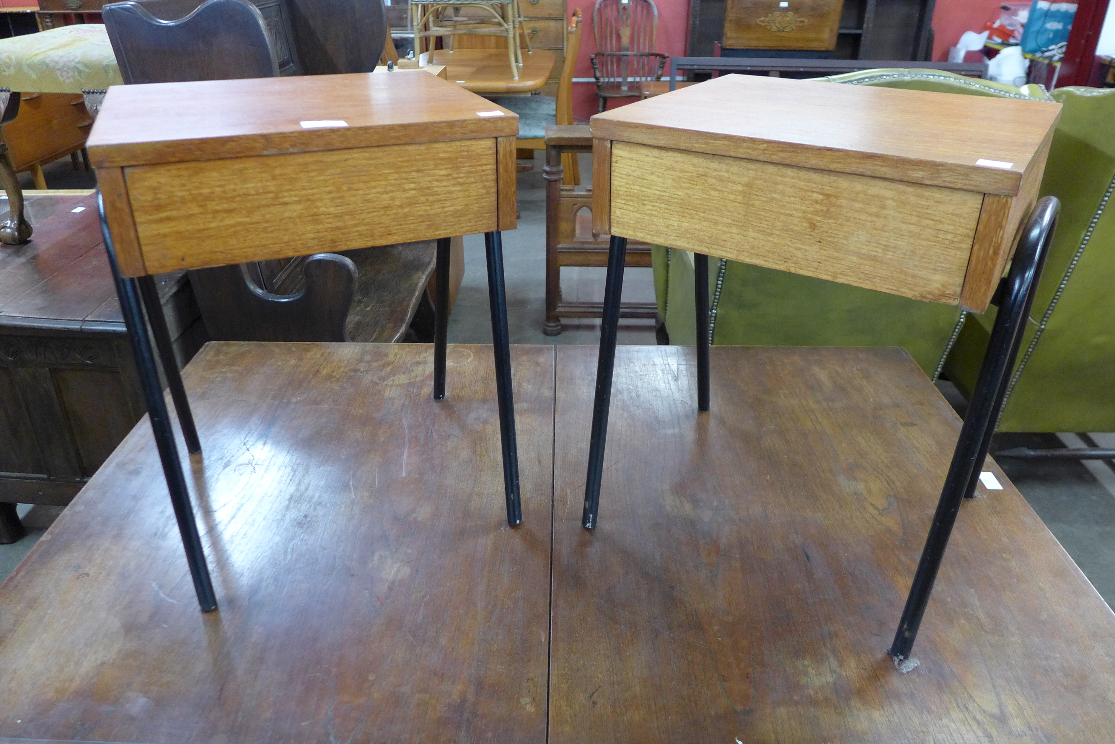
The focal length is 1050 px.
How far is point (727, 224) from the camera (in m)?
0.995
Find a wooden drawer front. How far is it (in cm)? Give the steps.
Location: (311, 196)
Edges: (134, 216), (495, 183)
Apparent size = √((495 − 134)² + (216 − 183)²) = 363 px
Actual size ≈ 33.9 cm
Distance from the camera = focal length × actual size ÷ apparent size = 1050 × 33.9 ÷ 363 = 98.1 cm
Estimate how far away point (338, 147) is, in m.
0.969
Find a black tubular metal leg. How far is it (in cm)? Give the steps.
Location: (980, 414)
Edges: (896, 662), (1050, 196)
Apparent size = √((1050 − 896)² + (662 − 196)²) = 491 px
Actual size ≈ 42.2 cm
Distance from the camera = focal length × actual size ÷ apparent size = 1050 × 42.2 ÷ 491 = 90.2 cm
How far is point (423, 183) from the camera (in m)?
1.021
